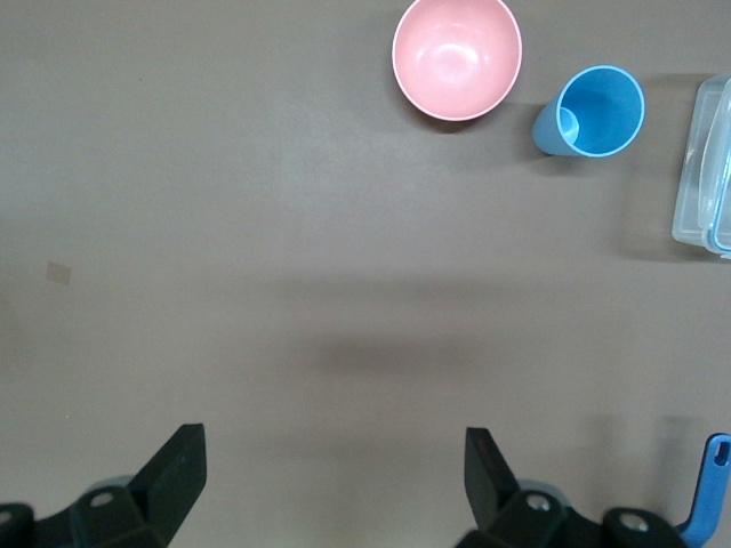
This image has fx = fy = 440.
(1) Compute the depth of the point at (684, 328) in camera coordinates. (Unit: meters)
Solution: About 0.552 m.
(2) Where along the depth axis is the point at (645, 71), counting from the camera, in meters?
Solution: About 0.505 m.
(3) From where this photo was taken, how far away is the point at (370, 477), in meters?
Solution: About 0.588 m.
